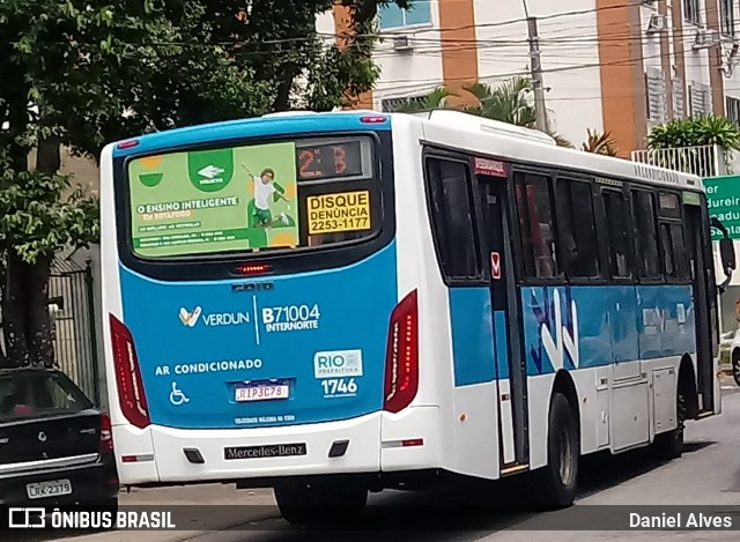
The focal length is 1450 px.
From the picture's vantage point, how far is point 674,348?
17.4 meters

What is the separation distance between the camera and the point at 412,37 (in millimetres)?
44188

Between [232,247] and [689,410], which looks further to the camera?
[689,410]

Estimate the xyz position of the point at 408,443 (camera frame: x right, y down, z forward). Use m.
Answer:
(0.28, 1.24, 10.50)

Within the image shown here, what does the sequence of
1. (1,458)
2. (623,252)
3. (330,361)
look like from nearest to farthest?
(330,361) < (1,458) < (623,252)

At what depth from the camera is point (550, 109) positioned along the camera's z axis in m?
42.4

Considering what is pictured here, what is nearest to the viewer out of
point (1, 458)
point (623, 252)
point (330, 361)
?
point (330, 361)

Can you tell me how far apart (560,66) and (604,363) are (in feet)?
93.3

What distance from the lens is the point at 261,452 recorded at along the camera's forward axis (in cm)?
1075

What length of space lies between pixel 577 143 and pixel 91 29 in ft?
91.7

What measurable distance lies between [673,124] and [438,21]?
347 inches

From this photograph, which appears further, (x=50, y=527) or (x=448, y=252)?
(x=50, y=527)

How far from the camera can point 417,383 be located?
10.6 metres

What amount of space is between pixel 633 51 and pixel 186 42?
24645mm

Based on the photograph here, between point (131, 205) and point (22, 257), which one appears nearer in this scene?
point (131, 205)

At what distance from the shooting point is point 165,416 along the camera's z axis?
1103cm

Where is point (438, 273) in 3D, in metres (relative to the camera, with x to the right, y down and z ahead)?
(0.52, 0.02, 10.93)

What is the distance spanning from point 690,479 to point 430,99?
22.2 m

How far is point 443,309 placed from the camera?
10.9m

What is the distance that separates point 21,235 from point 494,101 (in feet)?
72.9

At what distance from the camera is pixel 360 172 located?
1084 centimetres

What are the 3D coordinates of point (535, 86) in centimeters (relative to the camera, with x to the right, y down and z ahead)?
(357, -398, 3131)

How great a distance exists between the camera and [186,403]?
10977mm
